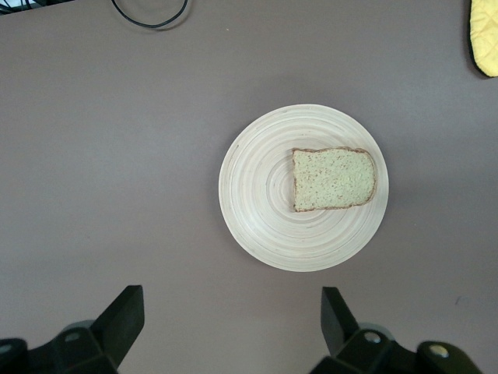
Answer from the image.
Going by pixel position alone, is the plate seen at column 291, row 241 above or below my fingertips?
above

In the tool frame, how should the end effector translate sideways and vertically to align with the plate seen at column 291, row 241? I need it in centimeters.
right 8.6; down 7.2

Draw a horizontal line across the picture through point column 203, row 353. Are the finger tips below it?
no

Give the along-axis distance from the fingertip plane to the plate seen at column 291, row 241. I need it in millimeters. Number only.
412

